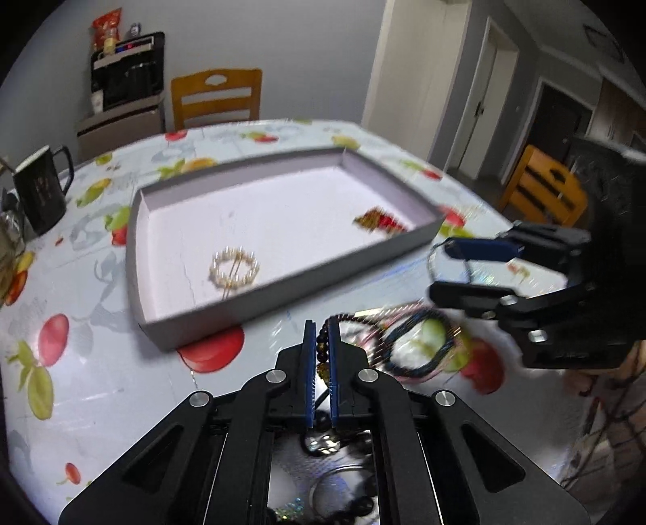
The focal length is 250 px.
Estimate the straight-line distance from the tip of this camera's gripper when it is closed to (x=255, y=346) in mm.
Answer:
57

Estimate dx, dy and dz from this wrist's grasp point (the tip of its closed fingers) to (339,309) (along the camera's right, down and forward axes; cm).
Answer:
(1.2, -0.2, 5.9)

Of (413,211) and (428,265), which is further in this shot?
(413,211)

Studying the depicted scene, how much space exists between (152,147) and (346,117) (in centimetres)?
143.1

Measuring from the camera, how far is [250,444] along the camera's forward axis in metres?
0.05

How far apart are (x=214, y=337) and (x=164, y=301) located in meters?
0.05

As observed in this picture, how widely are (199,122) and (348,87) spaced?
3.219ft

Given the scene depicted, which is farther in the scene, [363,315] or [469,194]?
[469,194]

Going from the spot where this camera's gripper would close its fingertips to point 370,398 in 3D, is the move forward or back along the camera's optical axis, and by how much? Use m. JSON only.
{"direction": "back", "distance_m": 0.060}

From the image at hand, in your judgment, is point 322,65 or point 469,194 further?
point 322,65

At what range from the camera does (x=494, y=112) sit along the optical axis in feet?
7.11

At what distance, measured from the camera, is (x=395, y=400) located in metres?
0.07

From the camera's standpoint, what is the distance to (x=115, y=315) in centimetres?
14.8

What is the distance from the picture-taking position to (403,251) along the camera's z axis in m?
0.24

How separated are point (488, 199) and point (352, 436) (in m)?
3.15

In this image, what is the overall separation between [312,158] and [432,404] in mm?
333

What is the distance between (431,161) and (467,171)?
1204mm

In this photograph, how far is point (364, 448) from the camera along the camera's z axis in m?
0.11

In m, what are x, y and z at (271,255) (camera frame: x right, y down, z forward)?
(-0.046, -0.010, 0.217)

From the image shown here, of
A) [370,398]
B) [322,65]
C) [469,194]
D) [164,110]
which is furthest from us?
[322,65]

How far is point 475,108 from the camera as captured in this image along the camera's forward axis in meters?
2.25

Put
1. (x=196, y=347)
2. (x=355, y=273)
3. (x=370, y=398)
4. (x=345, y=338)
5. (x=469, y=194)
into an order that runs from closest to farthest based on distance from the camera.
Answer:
(x=370, y=398)
(x=196, y=347)
(x=345, y=338)
(x=355, y=273)
(x=469, y=194)

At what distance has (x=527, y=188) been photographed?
0.85 meters

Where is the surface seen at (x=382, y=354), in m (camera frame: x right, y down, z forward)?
(0.042, 0.062, 0.165)

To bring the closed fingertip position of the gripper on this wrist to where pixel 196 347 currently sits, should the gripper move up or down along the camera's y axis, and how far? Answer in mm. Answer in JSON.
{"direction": "down", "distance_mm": 21}

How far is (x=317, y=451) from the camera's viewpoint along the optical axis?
11.4cm

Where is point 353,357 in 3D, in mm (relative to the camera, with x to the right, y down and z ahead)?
(12, 35, 91)
